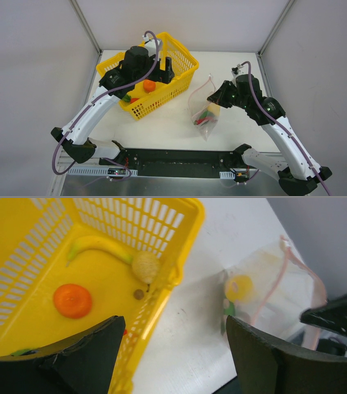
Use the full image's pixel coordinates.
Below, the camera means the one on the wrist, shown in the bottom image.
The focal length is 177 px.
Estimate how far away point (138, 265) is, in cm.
41.8
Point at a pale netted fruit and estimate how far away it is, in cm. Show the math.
Position in the image: (145, 266)
Opposite edges: (137, 278), (153, 254)
Apparent span = √((153 − 137)² + (278 − 254)²) = 29 px
Physical span ≈ 7.0 cm
Distance from the camera = focal length × physical span ÷ apparent span = 177 × 7.0 ÷ 29 = 42.7 cm
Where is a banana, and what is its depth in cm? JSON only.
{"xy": [100, 244], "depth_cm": 44.6}
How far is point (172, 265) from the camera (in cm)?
28.4
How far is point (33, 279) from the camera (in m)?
0.41
